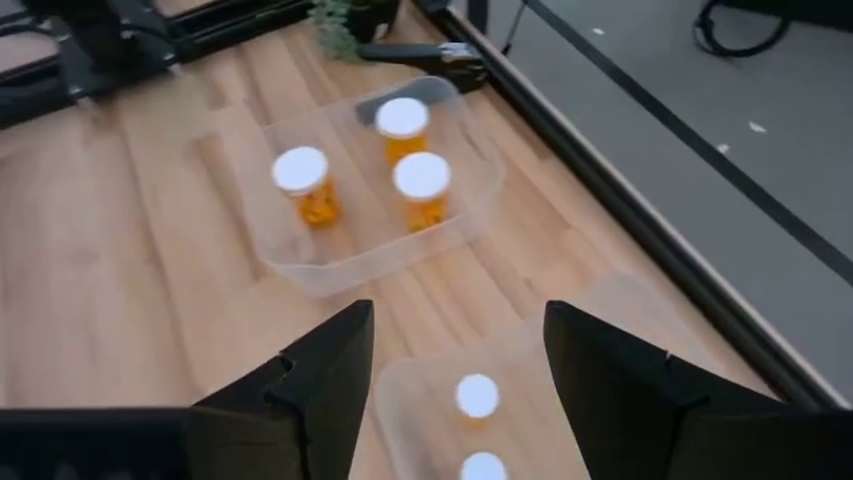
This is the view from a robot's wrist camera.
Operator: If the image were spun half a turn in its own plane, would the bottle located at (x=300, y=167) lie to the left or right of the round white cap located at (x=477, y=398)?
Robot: right
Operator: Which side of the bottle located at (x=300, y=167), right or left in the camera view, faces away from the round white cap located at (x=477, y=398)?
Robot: left
